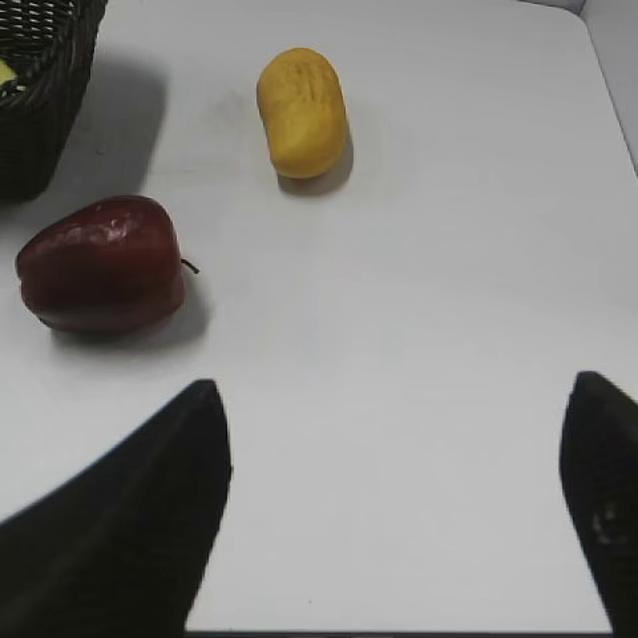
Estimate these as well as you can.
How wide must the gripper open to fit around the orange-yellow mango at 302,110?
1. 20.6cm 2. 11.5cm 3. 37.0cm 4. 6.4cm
4
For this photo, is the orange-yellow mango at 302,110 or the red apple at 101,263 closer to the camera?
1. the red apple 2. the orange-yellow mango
1
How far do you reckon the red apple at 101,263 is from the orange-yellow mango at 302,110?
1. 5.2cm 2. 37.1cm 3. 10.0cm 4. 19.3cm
4
